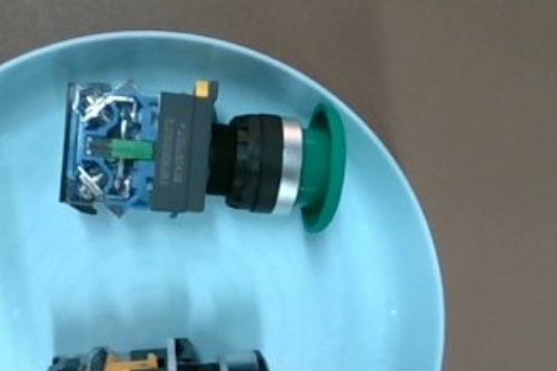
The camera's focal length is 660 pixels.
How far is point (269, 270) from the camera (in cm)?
21.5
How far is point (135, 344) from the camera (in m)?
0.212
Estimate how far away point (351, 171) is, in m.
0.206
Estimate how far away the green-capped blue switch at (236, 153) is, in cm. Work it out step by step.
Real size: about 7.8 cm
Edge pixels: (66, 139), (345, 163)
Apparent size = sqrt((345 - 66)^2 + (163 - 139)^2) = 280 px
Depth = focal length * real size / apparent size = 660 * 7.8 / 280 = 18.4 cm
